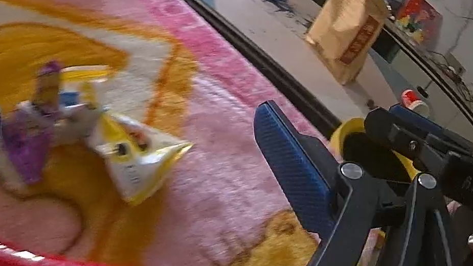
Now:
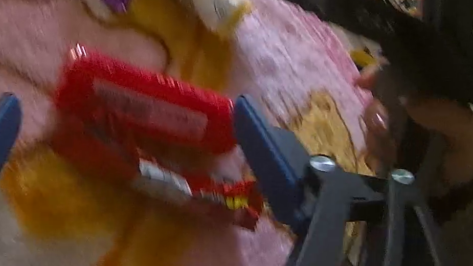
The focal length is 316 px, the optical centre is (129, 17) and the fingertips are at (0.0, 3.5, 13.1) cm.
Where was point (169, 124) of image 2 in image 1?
out of view
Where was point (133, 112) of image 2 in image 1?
out of view
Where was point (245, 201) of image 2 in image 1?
out of view
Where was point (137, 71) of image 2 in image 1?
[22, 262]
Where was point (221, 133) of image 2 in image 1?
out of view
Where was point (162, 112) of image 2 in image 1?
out of view
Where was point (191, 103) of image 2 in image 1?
out of view
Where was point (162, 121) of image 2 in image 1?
out of view
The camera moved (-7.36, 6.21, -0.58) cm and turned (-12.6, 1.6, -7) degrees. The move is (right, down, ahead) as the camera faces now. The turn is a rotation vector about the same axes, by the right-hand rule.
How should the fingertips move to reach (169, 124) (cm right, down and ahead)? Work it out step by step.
Same point in image 1: out of view, so can't triangulate
Estimated depth ≈ 13.8 cm
Right of the camera ≈ 1.8 cm
Down from the camera ≈ 4.9 cm
From the fingertips = (right, down, depth) - fingertips = (1.8, 4.9, 13.8) - (0.0, 3.5, 13.1) = (1.8, 1.4, 0.7) cm
Between the fingers? maybe
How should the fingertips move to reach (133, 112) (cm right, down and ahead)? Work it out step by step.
Same point in image 1: out of view, so can't triangulate
Estimated depth ≈ 13.4 cm
Right of the camera ≈ 0.2 cm
Down from the camera ≈ 4.2 cm
From the fingertips = (right, down, depth) - fingertips = (0.2, 4.2, 13.4) - (0.0, 3.5, 13.1) = (0.2, 0.7, 0.3) cm
Between the fingers? yes
